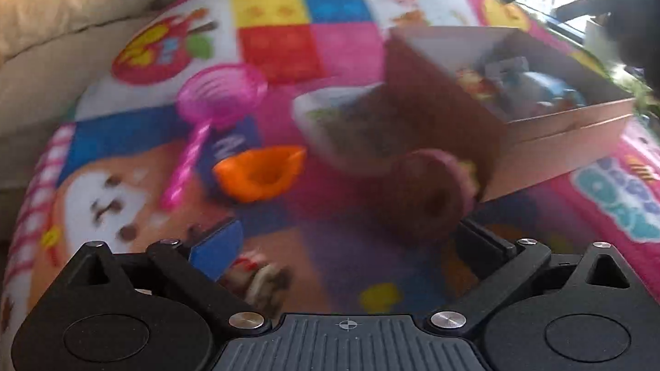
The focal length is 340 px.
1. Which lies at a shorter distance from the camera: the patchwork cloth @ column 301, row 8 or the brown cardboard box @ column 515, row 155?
brown cardboard box
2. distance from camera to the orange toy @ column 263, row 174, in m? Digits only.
0.229
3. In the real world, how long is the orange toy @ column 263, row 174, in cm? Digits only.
5.8
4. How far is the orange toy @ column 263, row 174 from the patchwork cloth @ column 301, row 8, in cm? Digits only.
29.0
